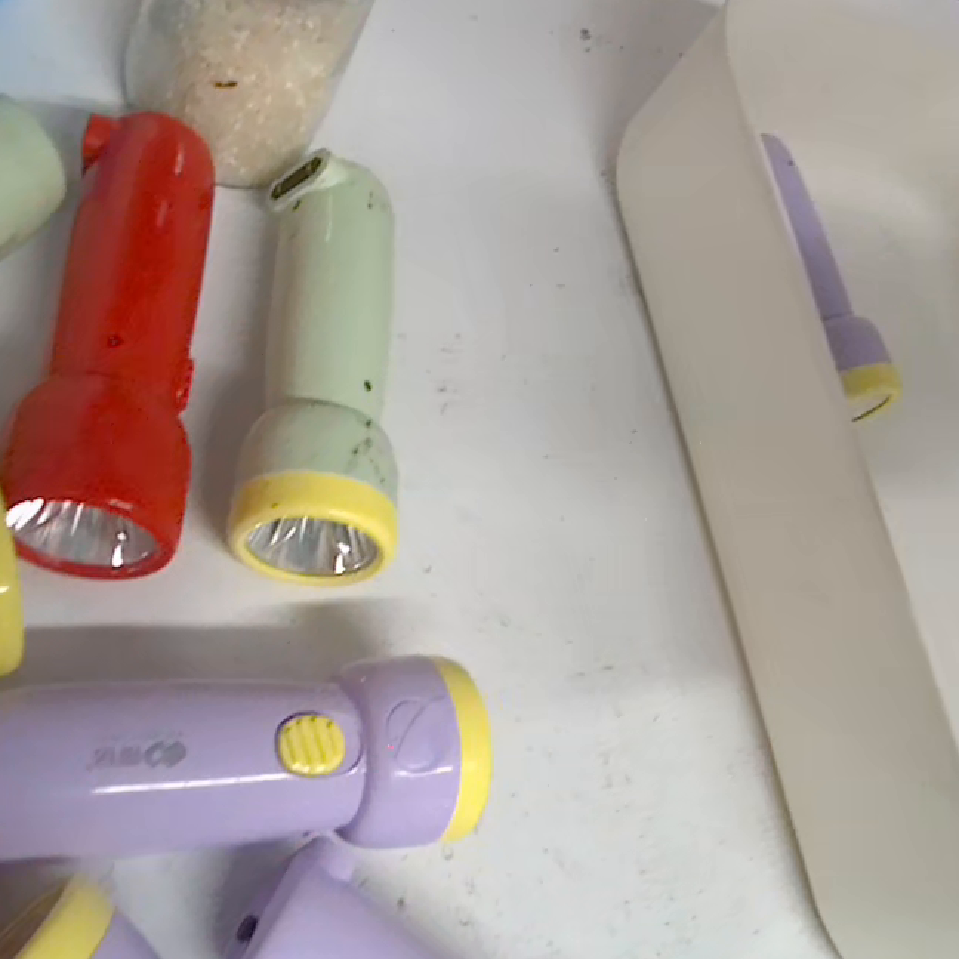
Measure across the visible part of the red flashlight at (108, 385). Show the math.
Real size: about 12.0 cm
Opposite edges: (73, 573), (160, 116)
Apparent size = sqrt((160 - 73)^2 + (573 - 116)^2) = 465 px
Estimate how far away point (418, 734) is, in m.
0.241
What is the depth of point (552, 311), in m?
0.380
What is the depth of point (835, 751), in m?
0.325
